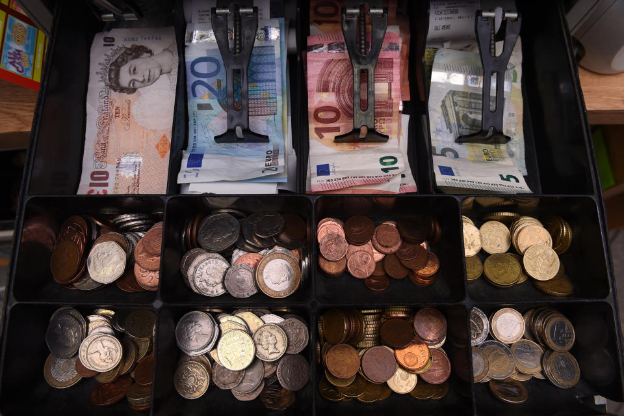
Hey, how wide's the fifty pence coin at column 195, row 332 (cm)?
=> 2.7 cm.
the coin compartment at column 39, row 255 how wide
(in cm)
=> 8.3 cm.
Let me check the distance from the fifty pence coin at column 195, row 332 to the coin compartment at column 39, row 255. (in cm)
=> 11.0 cm.
